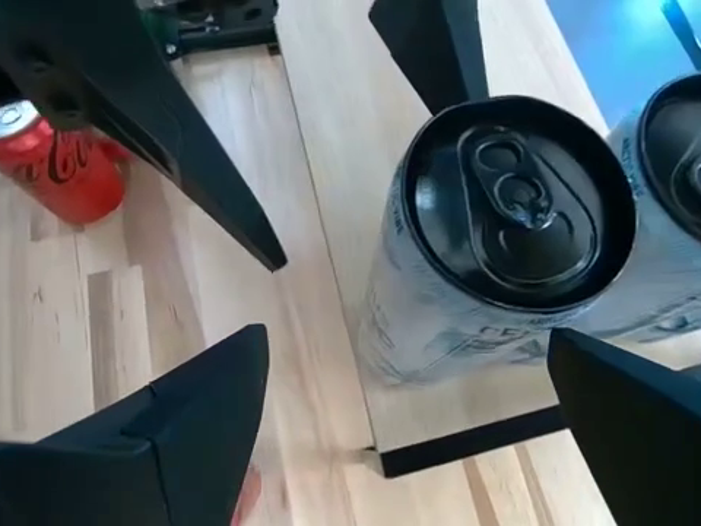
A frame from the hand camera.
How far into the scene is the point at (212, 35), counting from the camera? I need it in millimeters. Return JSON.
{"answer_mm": 485}

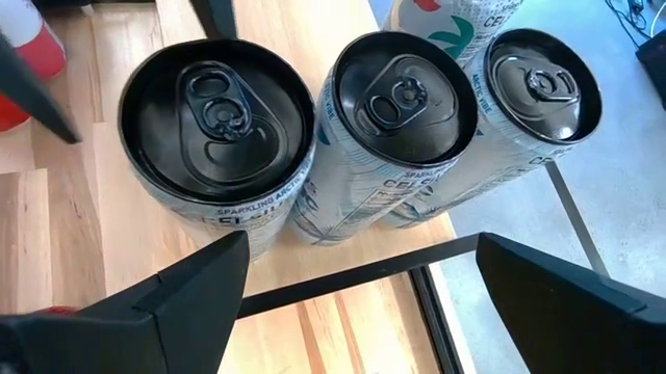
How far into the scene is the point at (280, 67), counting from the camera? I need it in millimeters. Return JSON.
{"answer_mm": 105}

